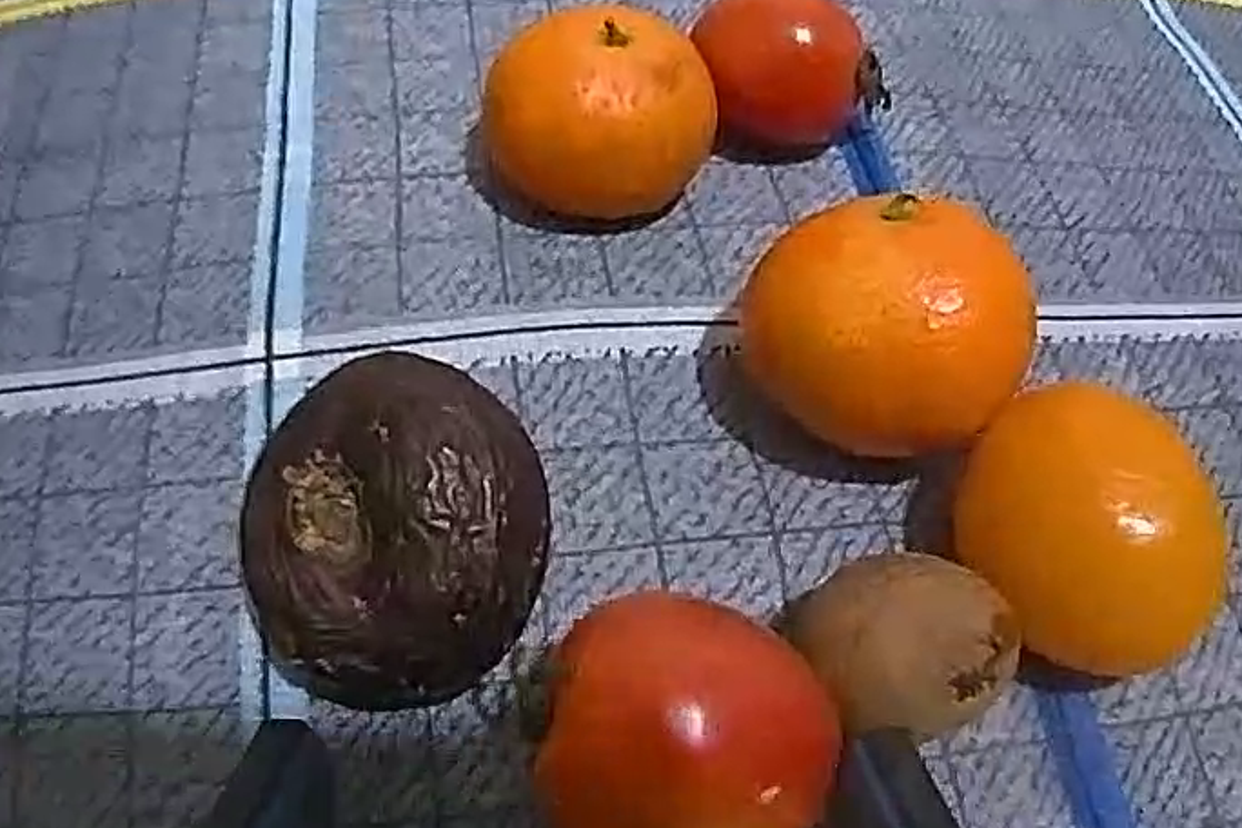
In the camera image, is it false that the red tomato seen at <689, 736> isn't on the dark brown fruit seen at <396, 514>'s left?
No

To keep the red tomato seen at <689, 736> from colliding with the dark brown fruit seen at <396, 514>, which sideways direction in the image should it not be moved, left or right?
Left

If this photo were flipped upside down, would the red tomato seen at <689, 736> appear below the dark brown fruit seen at <396, 514>?
No

If you swept your eyes up from the bottom edge of the picture, which of the red tomato seen at <689, 736> or the dark brown fruit seen at <396, 514> would you come to first?
The red tomato

